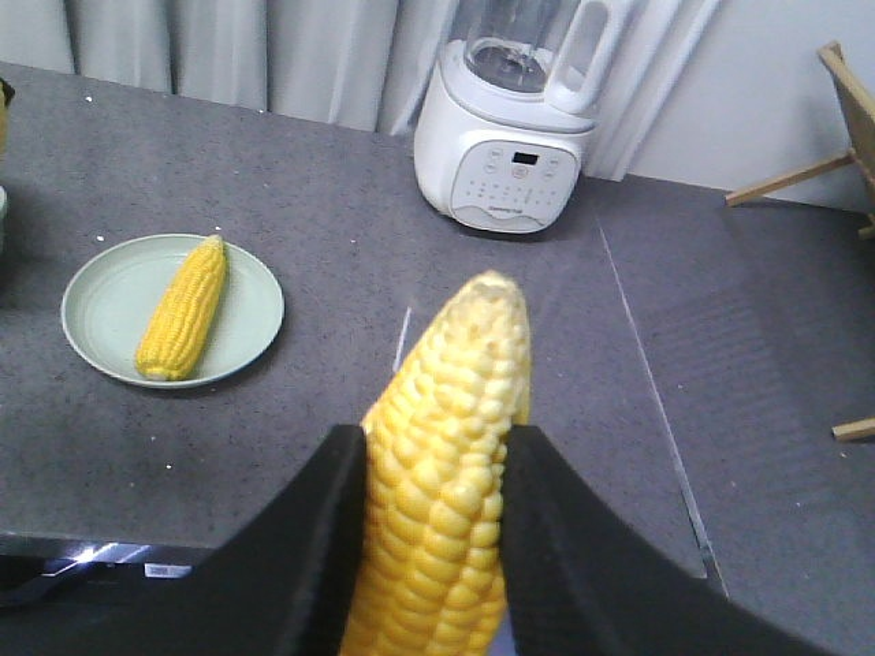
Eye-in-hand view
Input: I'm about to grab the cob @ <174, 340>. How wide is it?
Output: 4.7 centimeters
